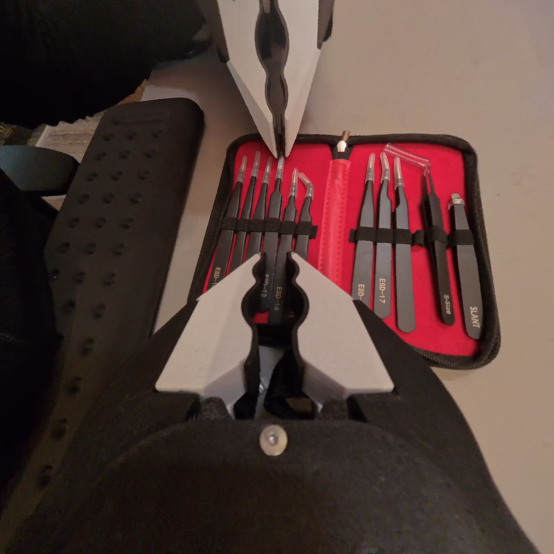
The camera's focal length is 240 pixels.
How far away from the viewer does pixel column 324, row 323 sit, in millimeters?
84 millimeters
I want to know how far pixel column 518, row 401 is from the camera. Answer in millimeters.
126 millimeters
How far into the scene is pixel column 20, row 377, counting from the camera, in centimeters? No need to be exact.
12 centimeters
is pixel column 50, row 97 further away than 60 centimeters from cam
no
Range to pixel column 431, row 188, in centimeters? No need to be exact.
16 centimeters
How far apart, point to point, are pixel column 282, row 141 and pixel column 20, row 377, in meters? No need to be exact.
0.22 meters
